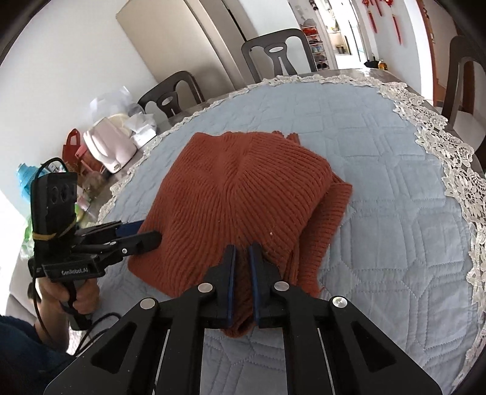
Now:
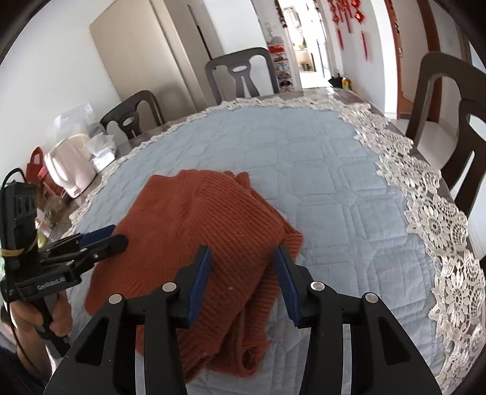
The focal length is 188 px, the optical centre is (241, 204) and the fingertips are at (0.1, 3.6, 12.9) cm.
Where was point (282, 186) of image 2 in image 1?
[330, 148]
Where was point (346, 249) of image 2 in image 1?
[392, 205]
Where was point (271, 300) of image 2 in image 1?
[325, 242]
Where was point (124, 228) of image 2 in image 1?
[169, 186]
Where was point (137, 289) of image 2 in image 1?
[183, 243]
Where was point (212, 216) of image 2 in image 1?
[263, 170]
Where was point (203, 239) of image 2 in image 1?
[254, 193]
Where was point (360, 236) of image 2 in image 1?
[404, 194]
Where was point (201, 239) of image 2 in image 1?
[252, 193]
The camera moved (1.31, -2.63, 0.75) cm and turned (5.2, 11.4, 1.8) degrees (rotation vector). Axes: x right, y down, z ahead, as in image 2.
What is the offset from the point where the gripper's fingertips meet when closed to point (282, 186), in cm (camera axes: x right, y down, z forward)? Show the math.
In image 1: (330, 148)
Lens distortion: too large to triangulate
Depth ≈ 19.2 cm
Right of the camera ≈ 4.4 cm
Down from the camera ≈ -1.9 cm
Offset = (right, down, depth) − fingertips = (4.4, -1.9, 19.2) − (0.1, 3.6, 12.9) = (4.3, -5.5, 6.3) cm
Between the fingers? no
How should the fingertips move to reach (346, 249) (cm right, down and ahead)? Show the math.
In image 1: (392, 205)
Lens distortion: too large to triangulate
Depth ≈ 12.5 cm
Right of the camera ≈ 8.1 cm
Down from the camera ≈ 3.4 cm
Offset = (right, down, depth) − fingertips = (8.1, 3.4, 12.5) − (0.1, 3.6, 12.9) = (8.0, -0.2, -0.4) cm
Between the fingers? no
